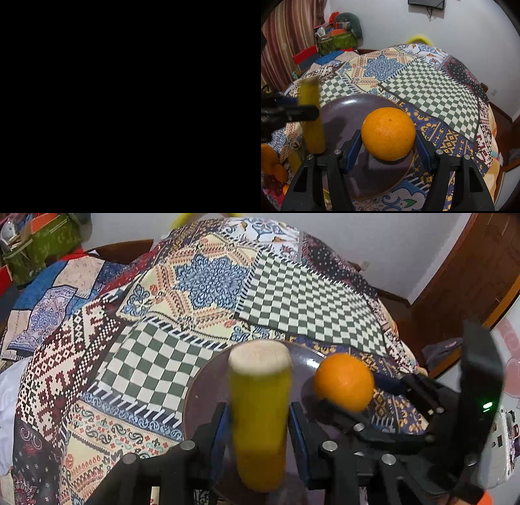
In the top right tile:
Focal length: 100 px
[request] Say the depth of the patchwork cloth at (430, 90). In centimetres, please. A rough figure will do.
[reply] 24cm
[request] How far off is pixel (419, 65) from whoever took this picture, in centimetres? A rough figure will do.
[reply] 31cm
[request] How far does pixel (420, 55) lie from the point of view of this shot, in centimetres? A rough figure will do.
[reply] 33cm
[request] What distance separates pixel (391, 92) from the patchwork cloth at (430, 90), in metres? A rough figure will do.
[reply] 0.10m
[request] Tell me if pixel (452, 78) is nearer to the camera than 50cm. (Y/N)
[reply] Y
